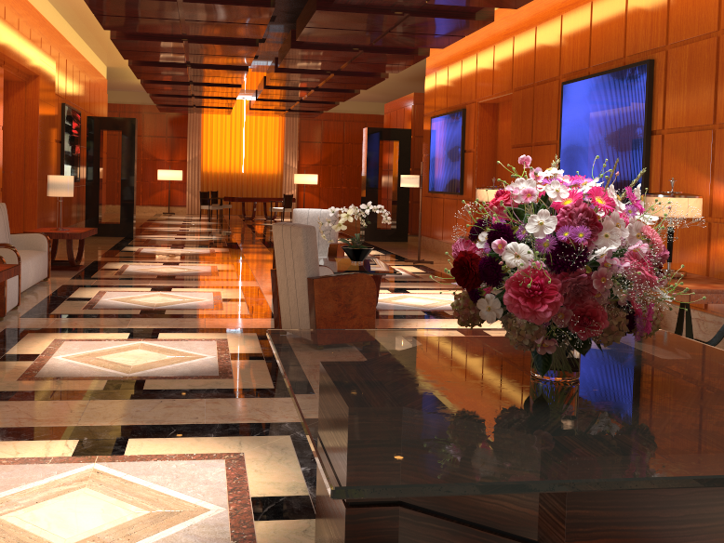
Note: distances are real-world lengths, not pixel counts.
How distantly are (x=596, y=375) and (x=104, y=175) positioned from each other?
67.3 ft

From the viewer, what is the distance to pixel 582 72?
9585mm

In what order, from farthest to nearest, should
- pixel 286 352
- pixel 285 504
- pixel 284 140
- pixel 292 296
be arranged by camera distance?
pixel 284 140 > pixel 292 296 > pixel 285 504 > pixel 286 352

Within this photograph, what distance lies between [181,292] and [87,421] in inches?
196

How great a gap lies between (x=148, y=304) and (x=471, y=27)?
5.25 meters

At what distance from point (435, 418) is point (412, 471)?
14.8 inches

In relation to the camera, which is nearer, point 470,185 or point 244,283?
point 244,283

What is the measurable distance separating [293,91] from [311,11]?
8457 millimetres

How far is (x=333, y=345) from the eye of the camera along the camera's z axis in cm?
284

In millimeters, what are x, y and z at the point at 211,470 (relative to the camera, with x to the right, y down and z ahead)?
(-670, 885, 3723)

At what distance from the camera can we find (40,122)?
1209cm

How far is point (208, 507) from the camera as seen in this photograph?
10.9ft

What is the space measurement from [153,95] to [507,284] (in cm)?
1931

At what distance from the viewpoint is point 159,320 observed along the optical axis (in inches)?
293

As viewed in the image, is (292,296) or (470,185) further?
(470,185)

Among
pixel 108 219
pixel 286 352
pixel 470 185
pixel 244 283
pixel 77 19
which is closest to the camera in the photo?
pixel 286 352

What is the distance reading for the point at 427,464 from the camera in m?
1.68

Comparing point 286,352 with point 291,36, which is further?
point 291,36

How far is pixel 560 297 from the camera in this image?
2171mm

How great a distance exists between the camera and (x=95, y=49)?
731 inches

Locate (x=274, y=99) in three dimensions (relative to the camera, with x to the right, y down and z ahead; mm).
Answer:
(-2220, -4378, 20739)

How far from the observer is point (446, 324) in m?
7.79

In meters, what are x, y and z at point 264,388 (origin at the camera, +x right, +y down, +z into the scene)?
(-0.61, 0.73, 5.20)
